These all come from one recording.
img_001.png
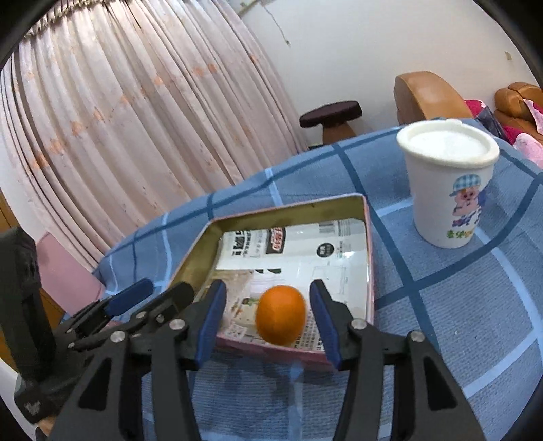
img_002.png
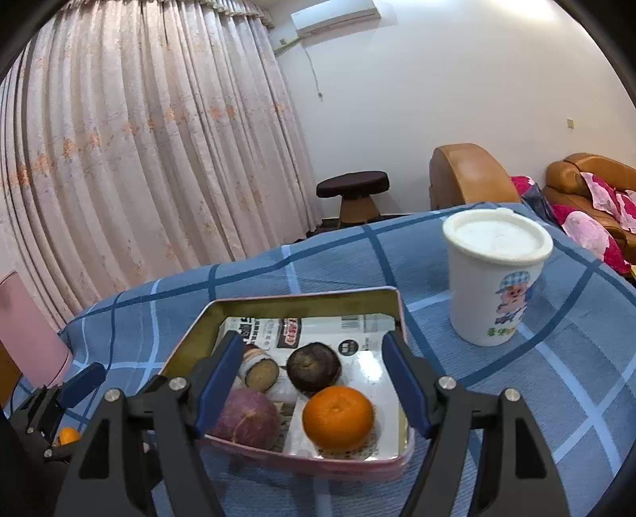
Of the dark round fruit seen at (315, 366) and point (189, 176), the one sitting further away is point (189, 176).
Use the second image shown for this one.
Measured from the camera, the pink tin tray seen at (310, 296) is 230 millimeters away.
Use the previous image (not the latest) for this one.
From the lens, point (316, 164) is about 258 millimeters away.
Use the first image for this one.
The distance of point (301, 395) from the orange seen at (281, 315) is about 67 millimeters.
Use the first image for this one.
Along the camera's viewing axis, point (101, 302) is 140 millimeters out.
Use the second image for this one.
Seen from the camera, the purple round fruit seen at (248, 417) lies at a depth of 125 millimeters.
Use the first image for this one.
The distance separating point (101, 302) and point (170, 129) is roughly 1334 millimeters.
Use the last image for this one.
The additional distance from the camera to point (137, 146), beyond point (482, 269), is 751 millimeters.
